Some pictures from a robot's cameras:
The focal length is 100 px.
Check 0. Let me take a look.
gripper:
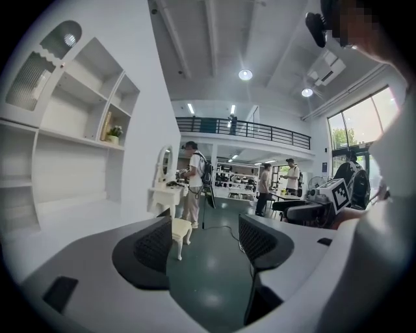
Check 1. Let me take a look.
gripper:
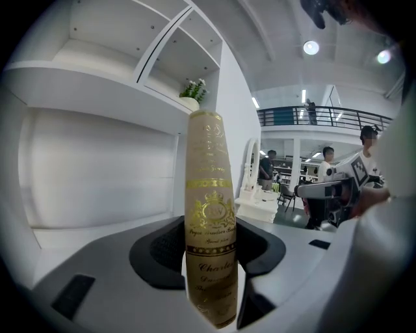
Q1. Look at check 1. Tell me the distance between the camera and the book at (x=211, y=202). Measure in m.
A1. 0.07 meters

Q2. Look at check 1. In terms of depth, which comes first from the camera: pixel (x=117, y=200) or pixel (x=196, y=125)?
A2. pixel (x=196, y=125)

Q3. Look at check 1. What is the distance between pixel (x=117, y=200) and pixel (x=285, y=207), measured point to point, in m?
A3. 4.20 meters

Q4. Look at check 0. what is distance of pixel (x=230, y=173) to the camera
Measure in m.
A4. 4.53 meters

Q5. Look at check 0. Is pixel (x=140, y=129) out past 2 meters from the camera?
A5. no

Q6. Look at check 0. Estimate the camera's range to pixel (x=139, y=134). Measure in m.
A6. 1.13 meters

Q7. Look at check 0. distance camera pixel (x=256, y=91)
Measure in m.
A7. 4.07 meters

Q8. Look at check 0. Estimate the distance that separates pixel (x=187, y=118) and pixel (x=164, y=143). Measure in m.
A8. 3.42 meters

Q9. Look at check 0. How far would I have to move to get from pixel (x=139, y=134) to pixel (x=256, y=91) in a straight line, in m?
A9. 5.78 meters

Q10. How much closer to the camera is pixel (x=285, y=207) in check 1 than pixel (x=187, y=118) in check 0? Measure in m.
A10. 1.89 meters

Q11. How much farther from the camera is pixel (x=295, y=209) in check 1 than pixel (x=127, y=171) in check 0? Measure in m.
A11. 1.53 meters

